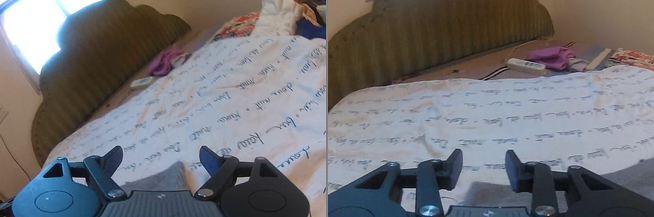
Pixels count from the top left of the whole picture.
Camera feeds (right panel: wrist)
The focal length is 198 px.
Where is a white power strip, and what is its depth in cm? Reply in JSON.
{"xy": [525, 64], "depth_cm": 81.9}
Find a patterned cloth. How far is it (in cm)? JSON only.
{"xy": [638, 59], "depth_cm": 89.7}
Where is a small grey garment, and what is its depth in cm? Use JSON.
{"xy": [649, 183], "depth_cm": 20.1}
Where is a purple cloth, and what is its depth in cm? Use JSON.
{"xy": [551, 56], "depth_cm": 86.1}
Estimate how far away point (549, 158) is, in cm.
29.0
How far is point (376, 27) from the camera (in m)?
0.670
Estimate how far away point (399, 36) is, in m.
0.763
